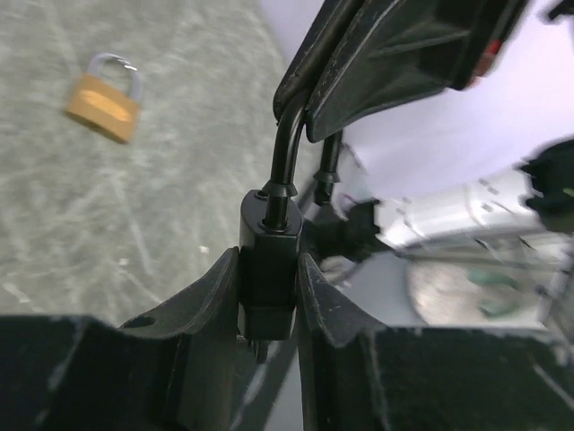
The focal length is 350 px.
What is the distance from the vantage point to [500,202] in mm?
415

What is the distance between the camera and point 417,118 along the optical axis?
0.72 m

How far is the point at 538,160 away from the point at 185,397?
46.4 centimetres

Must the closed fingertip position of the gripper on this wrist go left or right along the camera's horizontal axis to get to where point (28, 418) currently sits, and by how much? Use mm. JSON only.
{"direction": "left", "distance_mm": 16}

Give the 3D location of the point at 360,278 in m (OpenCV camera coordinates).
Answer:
(0.162, 0.132, 0.759)

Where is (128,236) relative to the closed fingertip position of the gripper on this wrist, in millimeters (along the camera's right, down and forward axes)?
(-166, 3, 234)

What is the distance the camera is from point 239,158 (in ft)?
1.77

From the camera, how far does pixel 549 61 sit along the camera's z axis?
1.889ft

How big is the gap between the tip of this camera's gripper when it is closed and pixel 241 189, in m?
0.39

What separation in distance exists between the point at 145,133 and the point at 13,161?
0.467 ft

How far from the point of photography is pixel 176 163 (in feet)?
1.47

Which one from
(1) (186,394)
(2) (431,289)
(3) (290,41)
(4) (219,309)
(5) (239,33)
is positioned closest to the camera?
(1) (186,394)

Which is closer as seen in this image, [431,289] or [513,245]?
[513,245]

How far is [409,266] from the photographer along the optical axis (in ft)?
3.06

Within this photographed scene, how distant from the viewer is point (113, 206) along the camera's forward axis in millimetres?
376

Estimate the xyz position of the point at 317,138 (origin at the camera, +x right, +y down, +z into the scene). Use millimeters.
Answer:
(11, -28, 127)

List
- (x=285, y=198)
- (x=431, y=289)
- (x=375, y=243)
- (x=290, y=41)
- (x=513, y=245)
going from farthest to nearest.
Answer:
(x=431, y=289), (x=513, y=245), (x=290, y=41), (x=375, y=243), (x=285, y=198)

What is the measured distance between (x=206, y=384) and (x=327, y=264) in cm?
57.5

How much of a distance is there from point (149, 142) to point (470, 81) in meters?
0.37

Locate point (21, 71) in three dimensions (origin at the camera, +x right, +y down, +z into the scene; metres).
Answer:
(-0.253, -0.140, 0.333)

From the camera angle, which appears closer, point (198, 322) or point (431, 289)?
point (198, 322)

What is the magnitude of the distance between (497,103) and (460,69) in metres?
0.61

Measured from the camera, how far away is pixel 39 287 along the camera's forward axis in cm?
31.1

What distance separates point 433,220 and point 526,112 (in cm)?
35.2

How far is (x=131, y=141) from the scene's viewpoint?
1.332 feet

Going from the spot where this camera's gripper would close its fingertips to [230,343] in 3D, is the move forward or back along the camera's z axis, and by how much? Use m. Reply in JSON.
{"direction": "back", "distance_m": 0.042}

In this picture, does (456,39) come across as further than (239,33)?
No
